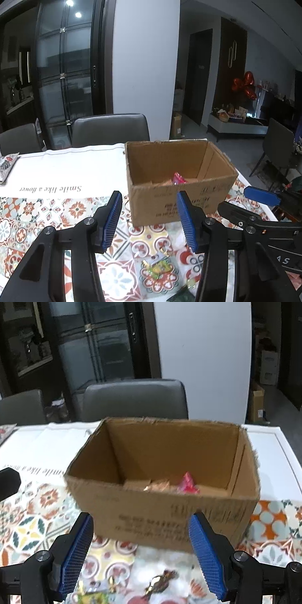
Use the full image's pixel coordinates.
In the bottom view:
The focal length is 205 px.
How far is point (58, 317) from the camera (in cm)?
117.6
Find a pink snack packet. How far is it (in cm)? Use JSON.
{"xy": [187, 483], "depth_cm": 35.7}
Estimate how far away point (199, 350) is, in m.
1.094
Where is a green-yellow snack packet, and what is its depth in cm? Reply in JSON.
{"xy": [93, 599], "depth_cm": 23.9}
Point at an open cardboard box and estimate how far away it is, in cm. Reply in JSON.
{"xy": [171, 514], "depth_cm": 22.5}
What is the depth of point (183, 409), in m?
0.629
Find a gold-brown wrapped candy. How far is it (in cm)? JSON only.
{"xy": [160, 582], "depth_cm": 25.1}
